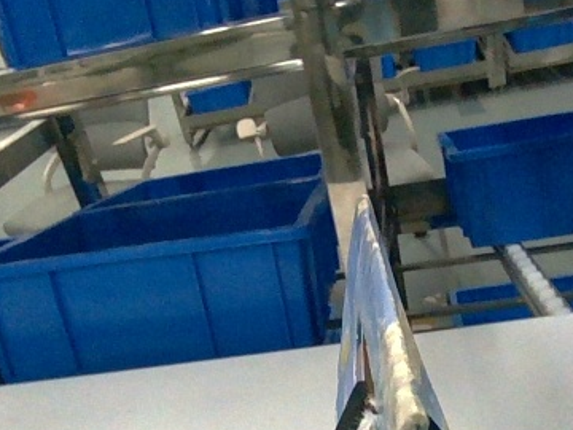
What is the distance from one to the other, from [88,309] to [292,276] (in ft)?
0.87

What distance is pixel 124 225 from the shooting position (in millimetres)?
1122

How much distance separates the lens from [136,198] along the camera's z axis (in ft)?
4.51

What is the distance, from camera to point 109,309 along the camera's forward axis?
810 mm

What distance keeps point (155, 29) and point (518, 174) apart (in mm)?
597

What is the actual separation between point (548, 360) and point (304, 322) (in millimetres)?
291

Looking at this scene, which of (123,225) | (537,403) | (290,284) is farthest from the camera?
(123,225)

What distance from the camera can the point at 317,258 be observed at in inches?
31.31

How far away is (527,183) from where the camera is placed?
1.03 meters

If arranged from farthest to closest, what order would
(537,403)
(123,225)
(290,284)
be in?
(123,225) → (290,284) → (537,403)

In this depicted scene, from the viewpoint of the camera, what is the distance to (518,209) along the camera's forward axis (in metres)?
1.05

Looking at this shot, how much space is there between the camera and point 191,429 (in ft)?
2.07

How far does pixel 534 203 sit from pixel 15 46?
81.4 centimetres

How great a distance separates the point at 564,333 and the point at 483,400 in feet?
0.42

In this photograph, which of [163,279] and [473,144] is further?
[473,144]

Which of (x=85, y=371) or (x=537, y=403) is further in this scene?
(x=85, y=371)

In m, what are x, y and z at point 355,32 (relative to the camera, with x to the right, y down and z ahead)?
(0.061, -0.158, 0.567)

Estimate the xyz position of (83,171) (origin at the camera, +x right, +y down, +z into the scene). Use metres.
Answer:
(-0.442, -0.094, 1.437)

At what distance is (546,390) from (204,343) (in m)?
0.41

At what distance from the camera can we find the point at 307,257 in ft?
2.50

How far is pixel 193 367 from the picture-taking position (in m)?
0.72

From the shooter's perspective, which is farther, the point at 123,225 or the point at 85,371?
the point at 123,225

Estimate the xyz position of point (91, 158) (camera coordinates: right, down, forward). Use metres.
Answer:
(-0.423, -0.122, 1.435)
